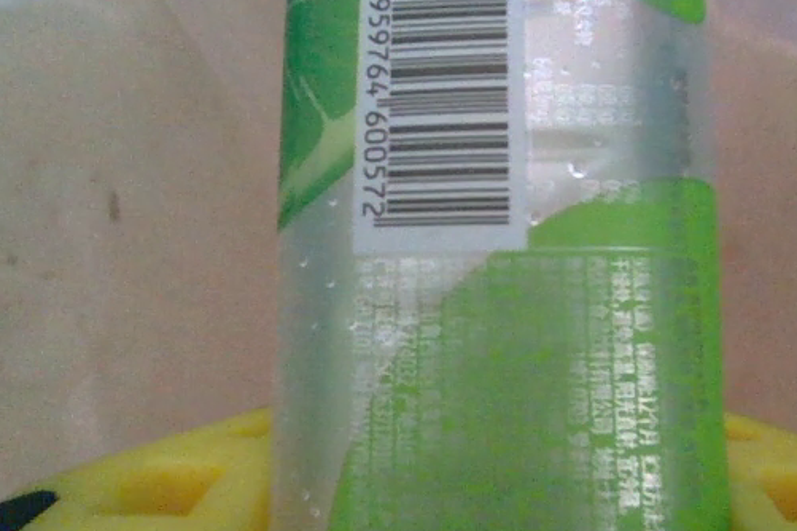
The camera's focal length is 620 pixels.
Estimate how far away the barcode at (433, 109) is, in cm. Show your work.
True size ≈ 1.5 cm
Edge pixels: (363, 109), (513, 109)
Size in pixels = 513 - 363 = 150 px
Depth = focal length * true size / size in pixels = 620 * 1.5 / 150 = 6.2 cm
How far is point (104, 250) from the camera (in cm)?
15.6
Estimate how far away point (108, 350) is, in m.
0.17
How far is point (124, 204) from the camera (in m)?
0.15
